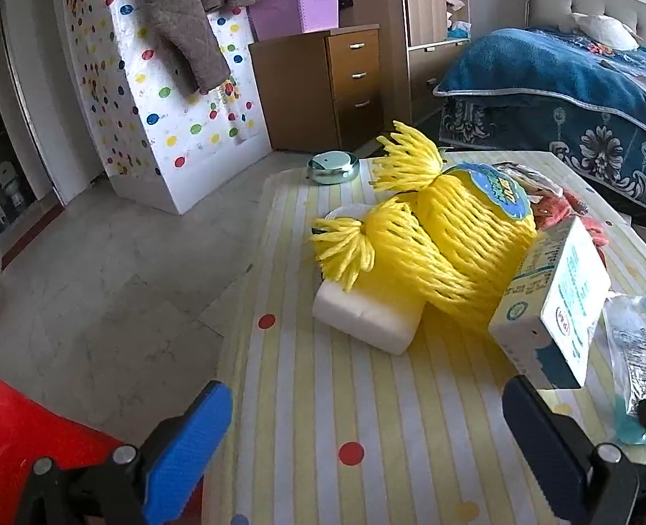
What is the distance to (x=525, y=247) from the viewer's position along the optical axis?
20.3 cm

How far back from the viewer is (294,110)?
1.462 meters

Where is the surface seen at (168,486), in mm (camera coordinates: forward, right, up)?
(64, -41, -54)

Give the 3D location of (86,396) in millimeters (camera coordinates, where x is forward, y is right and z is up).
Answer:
(763, -718, -366)

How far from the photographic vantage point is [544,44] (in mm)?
423

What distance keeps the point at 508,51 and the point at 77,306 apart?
1.557 meters

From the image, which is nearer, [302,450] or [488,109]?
[302,450]

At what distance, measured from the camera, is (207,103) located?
1295mm

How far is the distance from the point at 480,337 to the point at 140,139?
56.04 inches

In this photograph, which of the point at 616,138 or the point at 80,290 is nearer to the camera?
the point at 616,138

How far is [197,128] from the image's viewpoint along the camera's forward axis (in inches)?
51.52

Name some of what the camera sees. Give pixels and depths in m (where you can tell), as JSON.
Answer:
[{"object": "white foam block", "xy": [368, 314], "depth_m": 0.212}, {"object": "yellow striped table", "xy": [368, 415], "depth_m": 0.195}, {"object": "clear plastic wrapper", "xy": [641, 355]}, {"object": "small round tin", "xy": [332, 166], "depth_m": 0.419}, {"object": "red bin", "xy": [1, 465]}, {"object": "blue-covered bed", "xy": [641, 103]}]

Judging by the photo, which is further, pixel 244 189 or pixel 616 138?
pixel 244 189

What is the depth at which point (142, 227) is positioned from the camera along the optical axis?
55.92 inches

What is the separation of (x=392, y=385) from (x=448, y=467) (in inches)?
2.63

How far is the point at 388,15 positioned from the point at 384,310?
62.71 inches

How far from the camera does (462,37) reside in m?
1.880

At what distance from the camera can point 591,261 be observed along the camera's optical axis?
0.179 m
